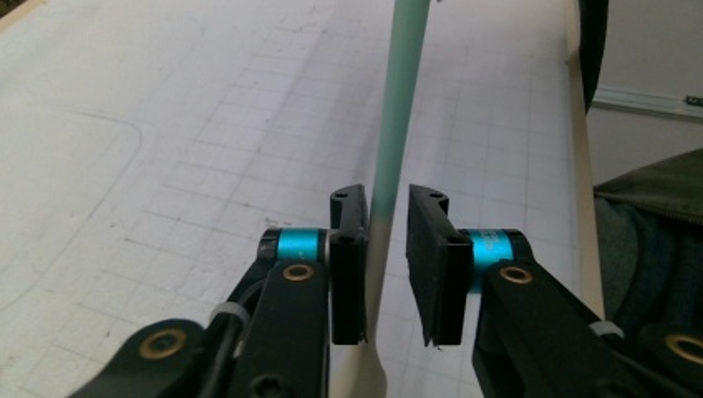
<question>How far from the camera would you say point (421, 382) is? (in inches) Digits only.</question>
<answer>6.0</answer>
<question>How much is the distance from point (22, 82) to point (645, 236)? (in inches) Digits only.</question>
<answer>20.3</answer>
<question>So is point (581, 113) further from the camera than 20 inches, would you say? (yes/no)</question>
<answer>No.</answer>
